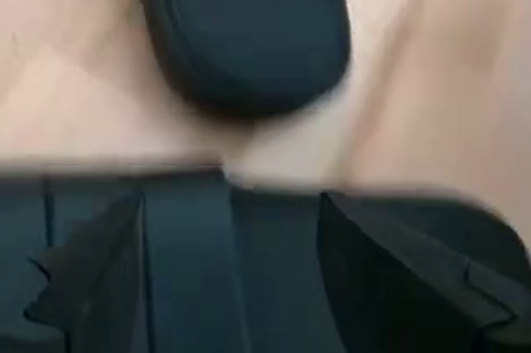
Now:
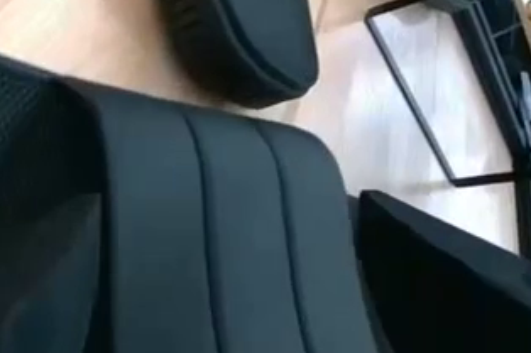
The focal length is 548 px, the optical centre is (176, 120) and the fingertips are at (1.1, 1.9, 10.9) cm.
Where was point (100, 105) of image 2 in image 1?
out of view
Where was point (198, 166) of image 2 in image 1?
[45, 234]
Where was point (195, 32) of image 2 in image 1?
[179, 75]
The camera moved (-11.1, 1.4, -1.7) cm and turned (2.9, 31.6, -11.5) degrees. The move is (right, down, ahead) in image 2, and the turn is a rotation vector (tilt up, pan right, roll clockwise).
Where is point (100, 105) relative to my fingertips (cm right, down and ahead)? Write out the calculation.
Same point in image 1: out of view, so can't triangulate
Estimated depth ≈ 10.6 cm
Right of the camera = (x - centre x) * depth / focal length = (100 - 176) * 10.6 / 548 = -1.5 cm
Down from the camera = (y - centre y) * depth / focal length = (105 - 120) * 10.6 / 548 = -0.3 cm
Offset = (right, down, depth) - fingertips = (-1.5, -0.3, 10.6) - (1.1, 1.9, 10.9) = (-2.6, -2.2, -0.3) cm
Is that point where the fingertips would close? no
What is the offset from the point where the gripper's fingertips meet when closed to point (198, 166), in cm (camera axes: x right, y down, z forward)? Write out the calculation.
Same point in image 1: (45, 234)
Lens distortion: small
Corrected for the turn = (45, 234) rotated by (-2.9, -31.6, 11.5) degrees = (-414, 236)
Disparity in x = -414 - 198 = -612 px
Pixels from centre = -414 - 176 = -590 px
Depth = (focal length * move right - pixels from centre * move ahead) / disparity = (548 * (-11.1) - (-590) * (-1.7)) / (-612) = (-6082.8 - 1003) / (-612) = -7085.8 / (-612) = 11.6 cm
Right of the camera = (x - centre x) * depth / focal length = (198 - 176) * 11.6 / 548 = 0.5 cm
Down from the camera = (y - centre y) * depth / focal length = (166 - 120) * 11.6 / 548 = 1.0 cm
Offset = (right, down, depth) - fingertips = (0.5, 1.0, 11.6) - (1.1, 1.9, 10.9) = (-0.6, -0.9, 0.7) cm
Is that point where the fingertips would close? maybe
